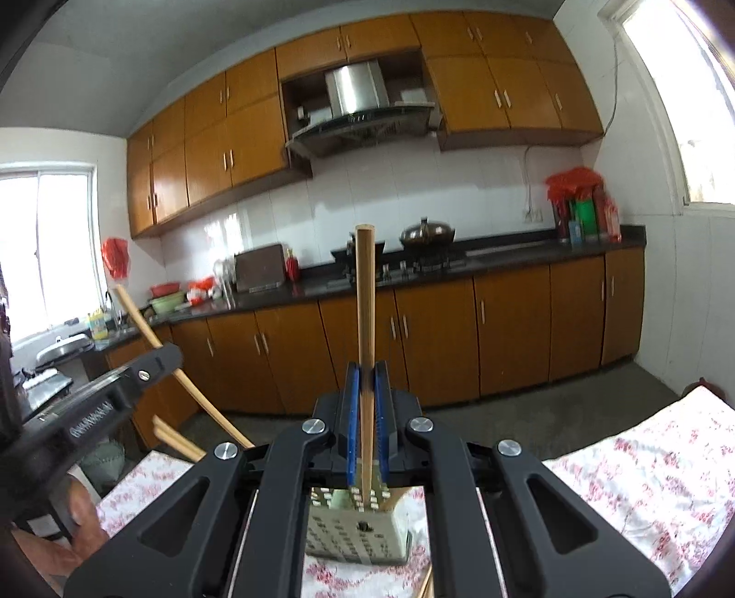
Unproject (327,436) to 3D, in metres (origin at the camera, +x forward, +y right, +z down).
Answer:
(0.073, -0.011, 0.039)

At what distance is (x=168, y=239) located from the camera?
196.7cm

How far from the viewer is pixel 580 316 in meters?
1.11

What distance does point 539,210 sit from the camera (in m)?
1.50

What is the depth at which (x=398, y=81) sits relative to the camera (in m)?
1.45

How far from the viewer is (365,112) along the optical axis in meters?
1.16

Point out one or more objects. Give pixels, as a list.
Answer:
- floral cloth (643, 469)

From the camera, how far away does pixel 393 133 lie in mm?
1413

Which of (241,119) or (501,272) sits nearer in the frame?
(501,272)

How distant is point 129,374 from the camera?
0.12 m

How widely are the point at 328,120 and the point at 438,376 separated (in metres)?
1.36

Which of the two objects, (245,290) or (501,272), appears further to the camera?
(245,290)

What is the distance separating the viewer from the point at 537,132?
1.17 metres

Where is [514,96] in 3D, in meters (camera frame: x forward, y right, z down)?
(1.082, 0.792, -1.087)

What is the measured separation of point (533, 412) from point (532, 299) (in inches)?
21.63

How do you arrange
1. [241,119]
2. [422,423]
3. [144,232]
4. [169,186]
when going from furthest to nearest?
[144,232] > [169,186] > [241,119] > [422,423]

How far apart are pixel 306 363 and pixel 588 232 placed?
69.95 inches

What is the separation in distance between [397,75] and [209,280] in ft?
6.40
